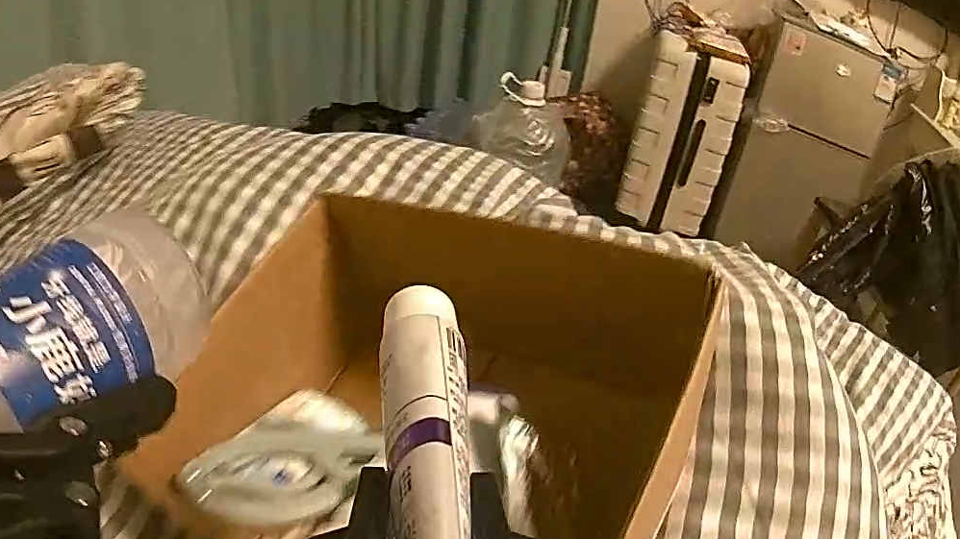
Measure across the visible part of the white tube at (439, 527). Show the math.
Real span ≈ 1.4 cm
Endpoints: (394, 529), (470, 526)
Span in pixels = sqrt((470 - 394)^2 + (529 - 526)^2) = 76 px
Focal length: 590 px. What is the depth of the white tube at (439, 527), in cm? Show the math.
Depth = focal length * real span / span in pixels = 590 * 1.4 / 76 = 10.9 cm
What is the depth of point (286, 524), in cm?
26.9
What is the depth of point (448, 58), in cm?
201.5
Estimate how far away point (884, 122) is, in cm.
122.8
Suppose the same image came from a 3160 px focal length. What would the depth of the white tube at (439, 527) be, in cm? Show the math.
Depth = focal length * real span / span in pixels = 3160 * 1.4 / 76 = 58.2 cm
